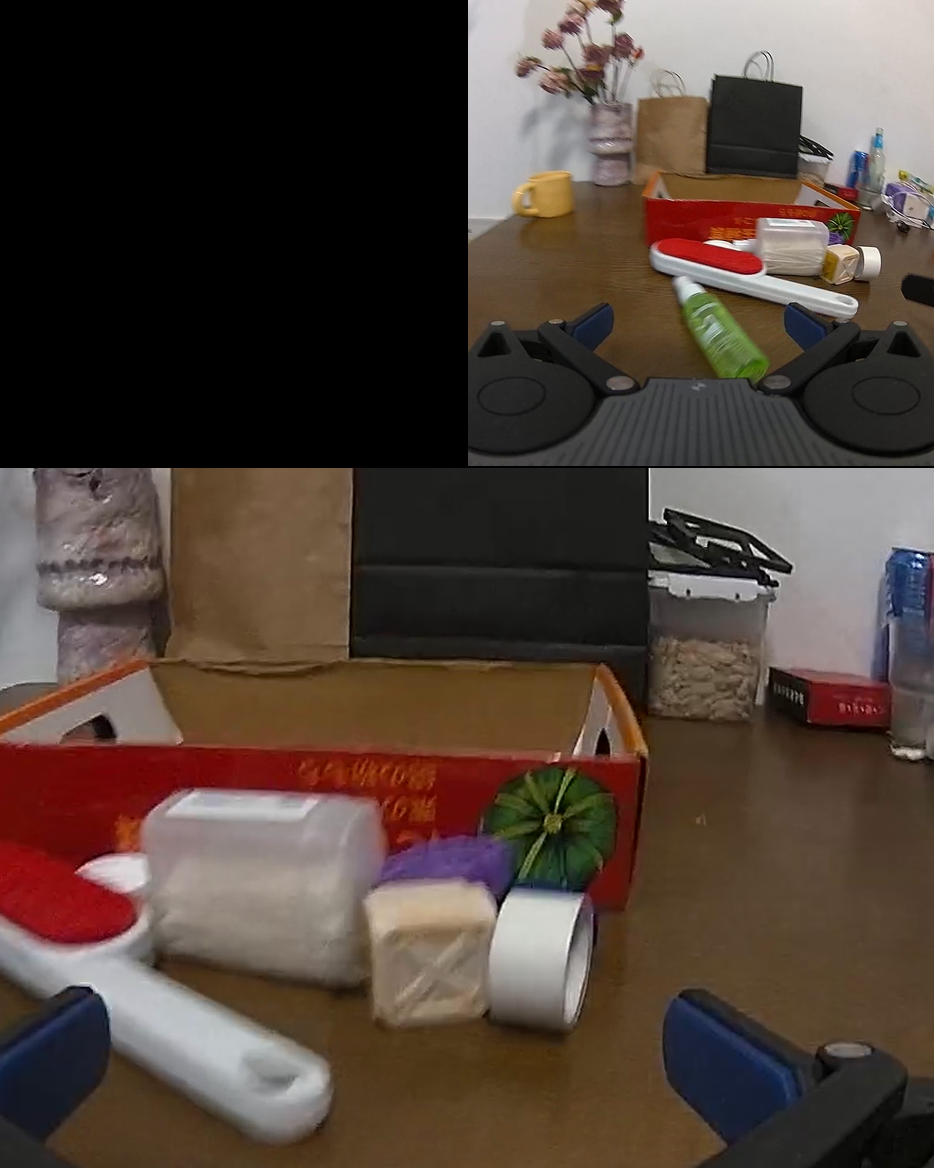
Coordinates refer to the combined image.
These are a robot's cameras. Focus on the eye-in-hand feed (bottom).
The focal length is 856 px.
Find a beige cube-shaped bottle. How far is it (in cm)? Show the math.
Location: (428, 952)
Opposite edges: (429, 881), (438, 1025)
Apparent size = √((438 - 429)² + (1025 - 881)²) = 144 px
Physical size ≈ 5.1 cm
Distance from the camera = focal length × physical size / apparent size = 856 × 5.1 / 144 = 30.3 cm
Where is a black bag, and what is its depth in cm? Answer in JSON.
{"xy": [502, 494], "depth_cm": 67.3}
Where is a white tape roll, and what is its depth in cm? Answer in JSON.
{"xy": [542, 959], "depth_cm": 26.5}
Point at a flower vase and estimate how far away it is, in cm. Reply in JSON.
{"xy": [95, 563], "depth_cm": 77.0}
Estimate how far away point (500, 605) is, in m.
0.699
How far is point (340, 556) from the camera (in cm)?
75.3
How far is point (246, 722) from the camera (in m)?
0.604
